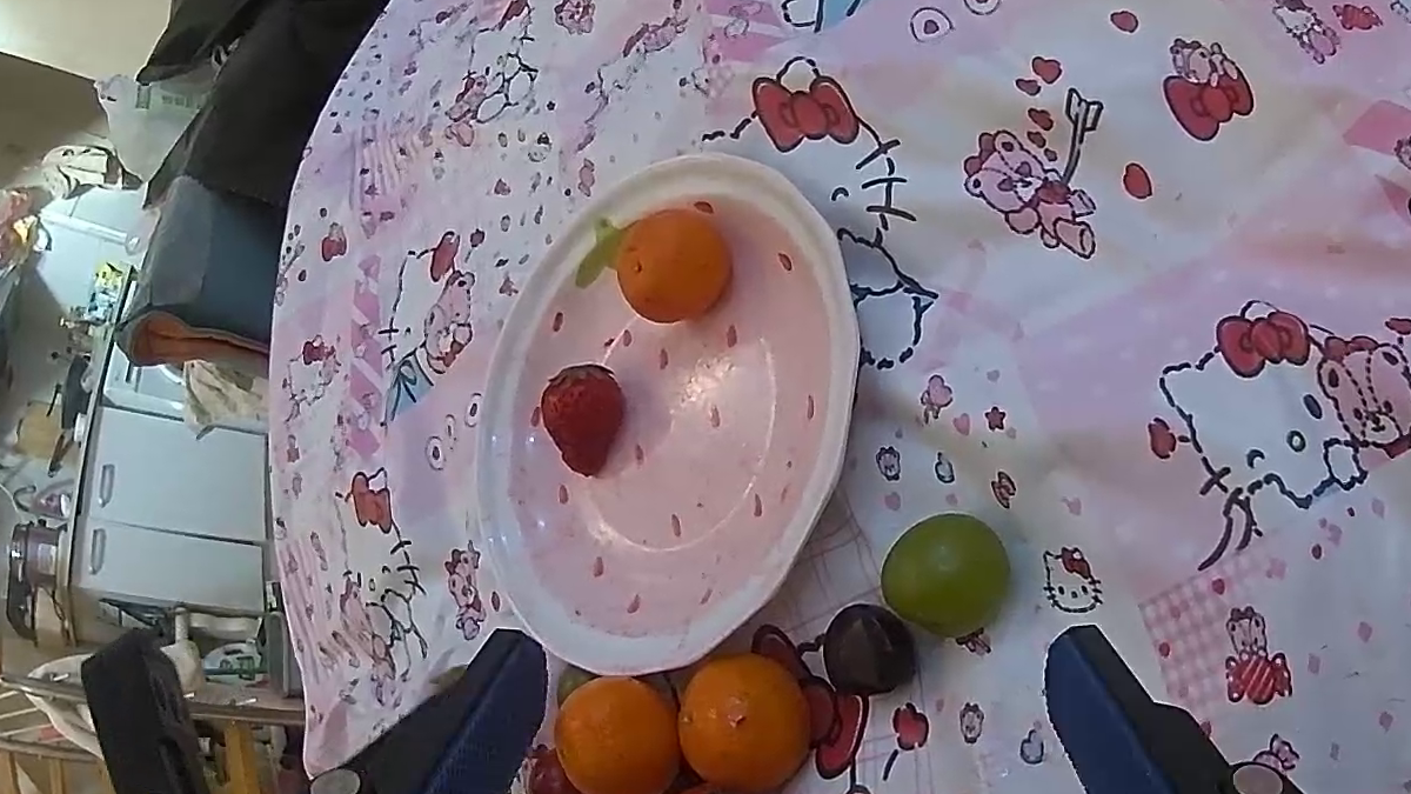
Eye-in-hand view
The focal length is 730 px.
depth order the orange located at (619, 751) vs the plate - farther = The plate
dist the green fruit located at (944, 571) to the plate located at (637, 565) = 141 mm
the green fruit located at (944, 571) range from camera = 178 mm
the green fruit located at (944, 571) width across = 31 mm
